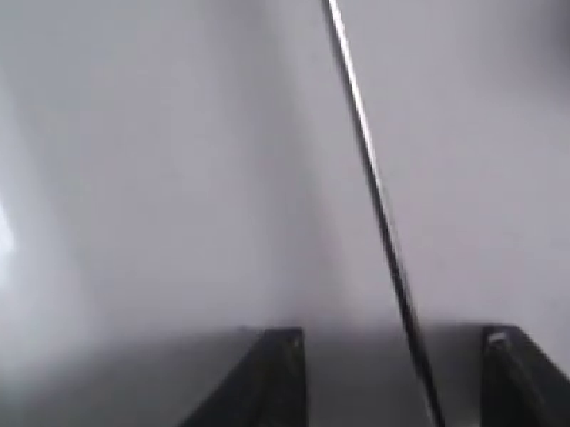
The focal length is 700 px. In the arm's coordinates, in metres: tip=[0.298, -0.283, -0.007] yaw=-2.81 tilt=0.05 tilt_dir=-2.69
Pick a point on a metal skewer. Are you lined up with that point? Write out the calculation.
Metal skewer: at (366, 168)
Where the gripper would land: (393, 361)
Gap right in the image ≈ -0.005 m
Gap up in the image ≈ 0.035 m
Image right, in the arm's axes = (cos(yaw), sin(yaw)) = (cos(-2.81), sin(-2.81)) = (-0.946, -0.326)
Image up, in the arm's axes = (-sin(yaw), cos(yaw)) = (0.326, -0.946)
Move = gap right × image right + gap up × image up = -0.005 × (-0.946, -0.326) + 0.035 × (0.326, -0.946) = (0.016, -0.031) m
Goal = tip + move = (0.298, -0.283) + (0.016, -0.031) = (0.314, -0.314) m
Length of the move = √(0.016² + (-0.031)²) = 0.035 m
Lined up (within 0.02 m)? 0.035 ≥ 0.02, so no
